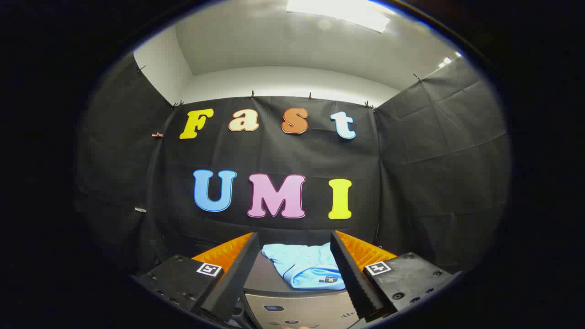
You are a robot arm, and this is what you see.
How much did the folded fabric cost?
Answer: Can't tell from the photo.
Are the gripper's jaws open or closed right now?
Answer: The gripper is open, with a clear gap between its two jaws.
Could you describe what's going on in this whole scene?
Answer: A fisheye camera looks out over a two-jawed gripper toward a light blue folded garment lying on a surface. Behind it, black cloth covers the walls, and colourful letters on it spell "Fast UMI". A bright ceiling light shines from above.
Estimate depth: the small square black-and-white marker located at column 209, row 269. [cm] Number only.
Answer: 5.8
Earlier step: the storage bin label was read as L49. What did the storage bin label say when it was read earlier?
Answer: The storage bin label was read as L49.
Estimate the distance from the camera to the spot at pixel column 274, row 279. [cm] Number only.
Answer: 28.1
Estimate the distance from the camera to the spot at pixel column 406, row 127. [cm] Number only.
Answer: 80.4
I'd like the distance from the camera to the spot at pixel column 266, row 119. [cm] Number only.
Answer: 105.3
